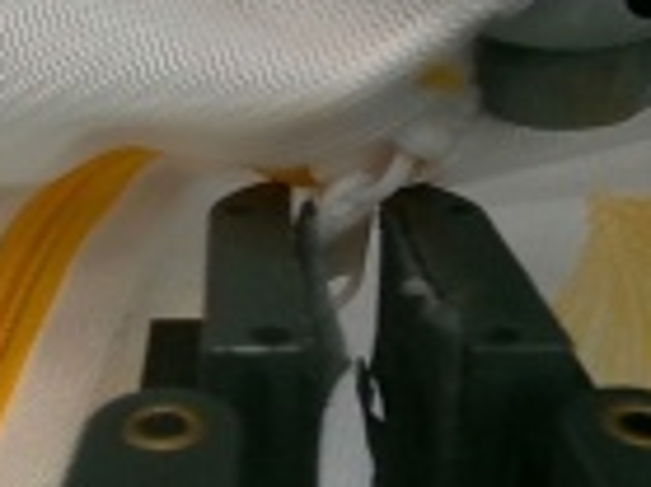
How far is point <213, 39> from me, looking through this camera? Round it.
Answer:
10 cm.
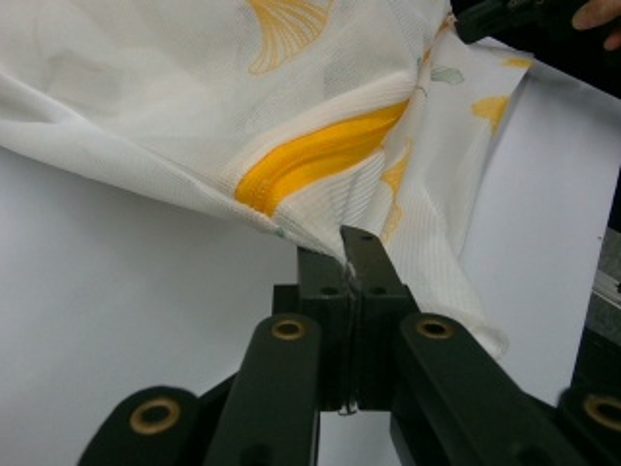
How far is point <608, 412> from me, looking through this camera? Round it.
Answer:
6 cm.
